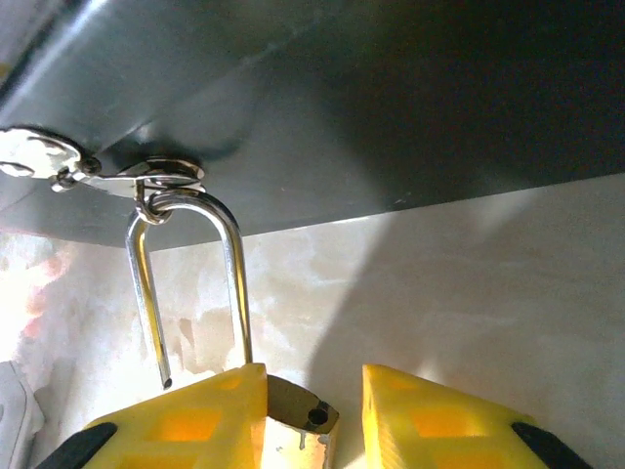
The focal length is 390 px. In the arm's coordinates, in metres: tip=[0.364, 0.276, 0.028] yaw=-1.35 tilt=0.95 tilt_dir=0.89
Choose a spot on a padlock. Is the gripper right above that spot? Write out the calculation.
Padlock: pixel (303, 422)
Where the gripper would land: (354, 377)
Gap right in the image: about -0.005 m
Gap up in the image: about -0.010 m
Image right, in the arm's axes = (cos(yaw), sin(yaw)) = (cos(-1.35), sin(-1.35)) = (0.219, -0.976)
Image up, in the arm's axes = (-sin(yaw), cos(yaw)) = (0.976, 0.219)
Move = gap right * image right + gap up * image up = -0.005 * (0.219, -0.976) + (-0.010) * (0.976, 0.219) = (-0.011, 0.003) m
Target = tip + move = (0.364, 0.276) + (-0.011, 0.003) = (0.353, 0.279) m
Distance to move = sqrt((-0.011)^2 + 0.003^2) = 0.011 m
Lined up (within 0.02 m)? 0.011 < 0.02, so yes
